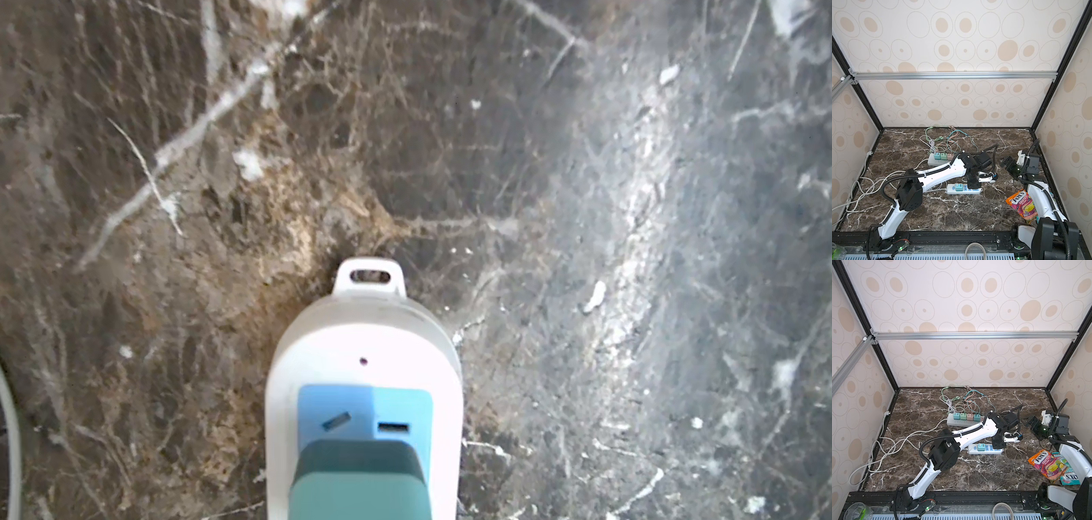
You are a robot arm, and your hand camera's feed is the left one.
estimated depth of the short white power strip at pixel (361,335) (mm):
126
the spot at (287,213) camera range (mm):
148
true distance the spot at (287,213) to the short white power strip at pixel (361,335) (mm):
44
